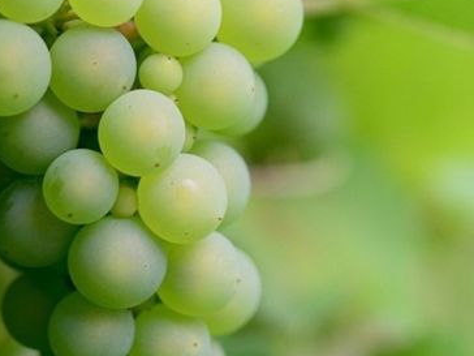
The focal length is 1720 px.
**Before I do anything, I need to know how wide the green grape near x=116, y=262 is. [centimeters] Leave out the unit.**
1.5

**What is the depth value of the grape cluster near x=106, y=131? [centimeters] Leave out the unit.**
26.5

